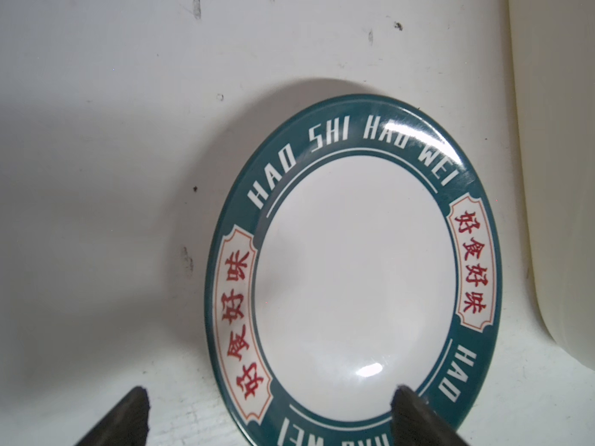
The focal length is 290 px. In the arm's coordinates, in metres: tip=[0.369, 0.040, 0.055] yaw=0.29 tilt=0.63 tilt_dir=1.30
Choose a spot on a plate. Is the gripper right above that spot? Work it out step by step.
Plate: pixel (355, 278)
Going straight down, the gripper lands at: (239, 366)
Error right in the picture ≈ 0.069 m
Error up in the picture ≈ 0.032 m
Picture right, in the arm's axes = (cos(yaw), sin(yaw)) = (cos(0.29), sin(0.29)) = (0.958, 0.286)
Picture up, in the arm's axes = (-sin(yaw), cos(yaw)) = (-0.286, 0.958)
Move = error right * picture right + error up * picture up = 0.069 * (0.958, 0.286) + 0.032 * (-0.286, 0.958) = (0.057, 0.050) m
New position = tip + move = (0.369, 0.040) + (0.057, 0.050) = (0.426, 0.090) m
Distance to move = sqrt(0.057^2 + 0.050^2) = 0.076 m
Lined up (within 0.02 m)? 0.076 >= 0.02, so no
